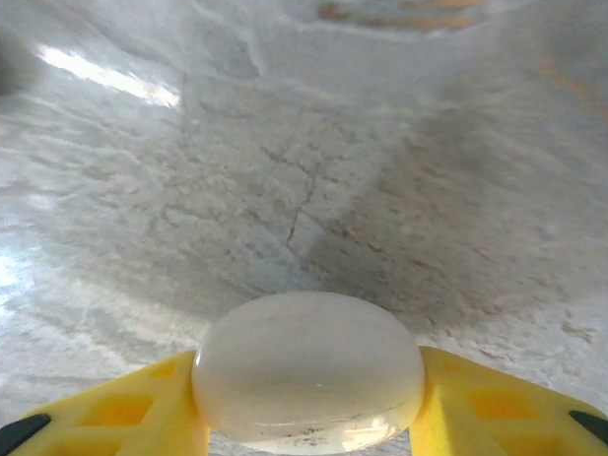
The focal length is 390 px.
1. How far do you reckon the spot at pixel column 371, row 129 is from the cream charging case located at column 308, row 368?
Roughly 4.6 cm.
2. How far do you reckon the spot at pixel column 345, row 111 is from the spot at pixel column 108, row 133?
Roughly 4.3 cm.
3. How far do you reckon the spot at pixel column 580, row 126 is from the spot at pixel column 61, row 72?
Roughly 8.7 cm.
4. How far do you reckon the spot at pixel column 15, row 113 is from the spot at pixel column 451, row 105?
Roughly 7.6 cm.
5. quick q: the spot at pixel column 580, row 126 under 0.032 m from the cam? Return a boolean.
False
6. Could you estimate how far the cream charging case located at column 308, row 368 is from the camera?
Roughly 7.4 cm.
